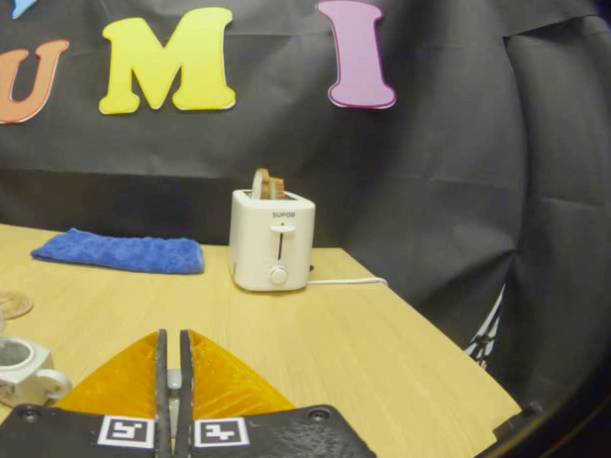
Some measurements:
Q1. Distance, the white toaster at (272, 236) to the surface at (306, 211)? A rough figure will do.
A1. 7 cm

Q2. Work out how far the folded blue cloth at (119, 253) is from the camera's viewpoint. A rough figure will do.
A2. 53 cm

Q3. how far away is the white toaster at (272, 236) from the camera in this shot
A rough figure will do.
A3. 49 cm

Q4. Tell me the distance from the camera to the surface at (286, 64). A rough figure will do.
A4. 62 cm

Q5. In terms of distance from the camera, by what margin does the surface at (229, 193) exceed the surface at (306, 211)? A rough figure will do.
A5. 19 cm

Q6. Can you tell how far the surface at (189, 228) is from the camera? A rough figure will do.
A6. 70 cm

